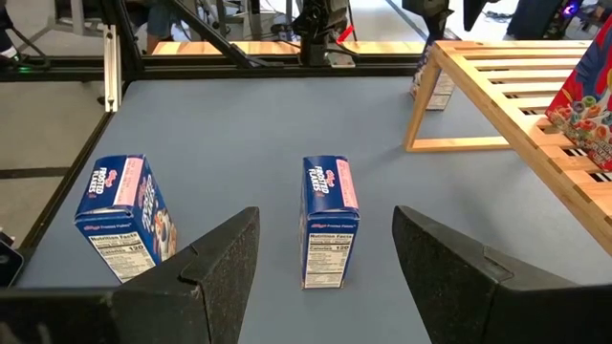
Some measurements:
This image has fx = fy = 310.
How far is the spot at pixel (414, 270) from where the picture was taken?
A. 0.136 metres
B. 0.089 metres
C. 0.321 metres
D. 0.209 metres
B
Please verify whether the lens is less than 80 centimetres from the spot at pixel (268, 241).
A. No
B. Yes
B
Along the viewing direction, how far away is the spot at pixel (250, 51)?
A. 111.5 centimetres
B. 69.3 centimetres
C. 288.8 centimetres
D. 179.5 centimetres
B
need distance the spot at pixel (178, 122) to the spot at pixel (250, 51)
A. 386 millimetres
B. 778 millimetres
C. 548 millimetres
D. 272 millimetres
D
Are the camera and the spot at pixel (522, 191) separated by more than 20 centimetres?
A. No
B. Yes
B
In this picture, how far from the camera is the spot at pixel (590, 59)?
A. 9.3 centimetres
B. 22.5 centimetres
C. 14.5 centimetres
B
